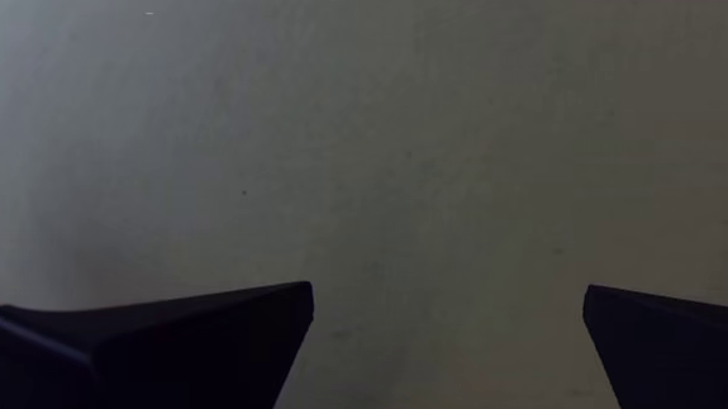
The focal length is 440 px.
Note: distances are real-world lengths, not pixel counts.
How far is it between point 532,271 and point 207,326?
35.2 centimetres

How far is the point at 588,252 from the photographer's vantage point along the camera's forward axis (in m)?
0.354

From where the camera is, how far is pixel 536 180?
34.8 cm

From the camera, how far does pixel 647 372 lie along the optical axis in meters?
0.066

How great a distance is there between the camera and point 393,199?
380mm

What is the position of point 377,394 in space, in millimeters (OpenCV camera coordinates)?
(8, 207, 444)

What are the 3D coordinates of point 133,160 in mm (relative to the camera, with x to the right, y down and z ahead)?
(-259, -45, 435)

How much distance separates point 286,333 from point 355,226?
0.300 metres

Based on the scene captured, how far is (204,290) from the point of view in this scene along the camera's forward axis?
0.458m

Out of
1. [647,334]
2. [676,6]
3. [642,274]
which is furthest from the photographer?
[642,274]

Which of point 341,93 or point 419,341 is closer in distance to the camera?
point 341,93

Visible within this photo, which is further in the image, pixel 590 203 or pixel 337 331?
pixel 337 331

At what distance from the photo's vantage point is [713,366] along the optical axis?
0.048m

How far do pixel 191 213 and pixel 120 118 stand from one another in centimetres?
13.7

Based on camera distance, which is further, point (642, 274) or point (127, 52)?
point (127, 52)

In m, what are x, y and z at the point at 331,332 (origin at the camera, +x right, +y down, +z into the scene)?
(-0.037, 0.130, 0.434)

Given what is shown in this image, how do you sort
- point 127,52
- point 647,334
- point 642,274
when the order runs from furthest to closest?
point 127,52 > point 642,274 > point 647,334

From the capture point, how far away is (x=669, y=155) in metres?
0.313

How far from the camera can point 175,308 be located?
70mm

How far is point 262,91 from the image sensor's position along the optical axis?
14.99 inches

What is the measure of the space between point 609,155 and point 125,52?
49.4 centimetres

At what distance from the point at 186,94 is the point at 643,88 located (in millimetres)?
424

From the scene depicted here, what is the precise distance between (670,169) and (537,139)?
0.130 m
